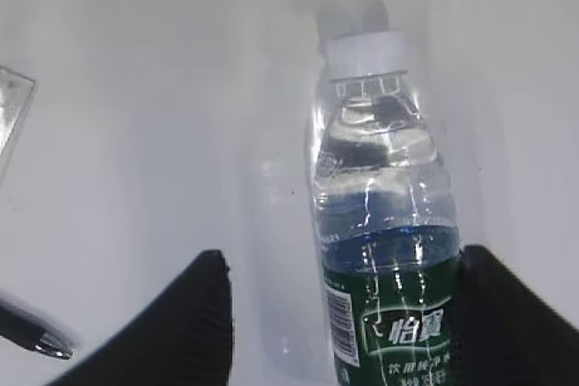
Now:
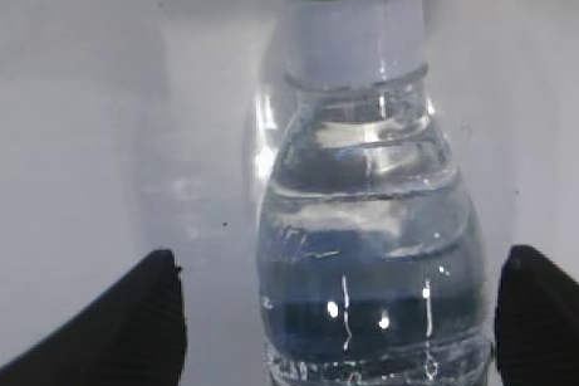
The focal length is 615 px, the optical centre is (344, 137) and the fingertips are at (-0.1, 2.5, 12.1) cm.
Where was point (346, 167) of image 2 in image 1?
[362, 124]
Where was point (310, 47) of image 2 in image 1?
[342, 57]
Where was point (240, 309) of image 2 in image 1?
[301, 255]
